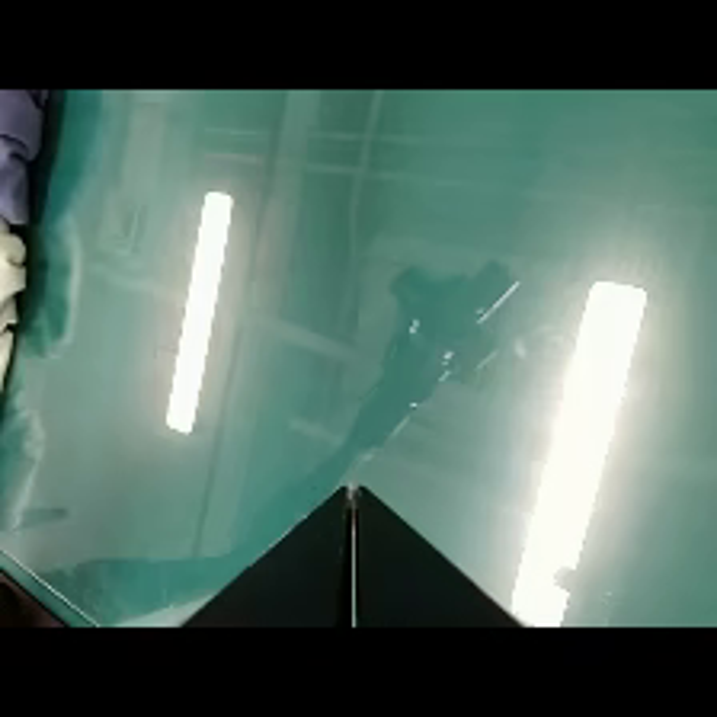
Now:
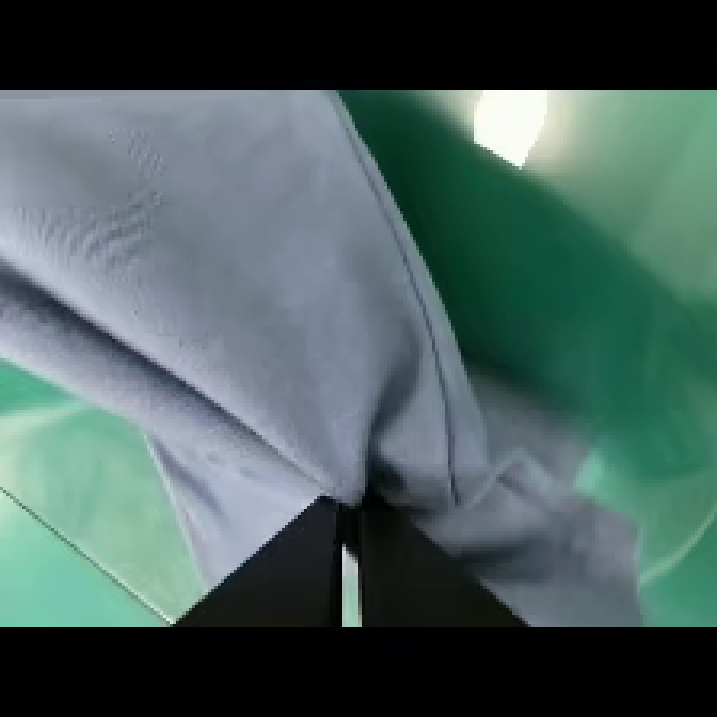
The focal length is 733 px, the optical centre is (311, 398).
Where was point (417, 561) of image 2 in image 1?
on the gripper
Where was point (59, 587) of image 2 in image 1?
out of view
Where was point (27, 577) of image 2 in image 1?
out of view
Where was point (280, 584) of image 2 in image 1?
on the gripper
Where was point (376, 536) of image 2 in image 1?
on the gripper
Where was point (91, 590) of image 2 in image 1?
out of view
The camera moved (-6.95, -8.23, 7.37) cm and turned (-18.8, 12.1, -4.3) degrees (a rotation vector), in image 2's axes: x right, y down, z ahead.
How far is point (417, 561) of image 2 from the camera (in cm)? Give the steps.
Same point in image 1: it moves with the camera, so can't triangulate
Depth ≈ 12.4 cm
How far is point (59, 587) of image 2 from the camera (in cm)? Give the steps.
Same point in image 1: out of view, so can't triangulate
Depth ≈ 53.6 cm
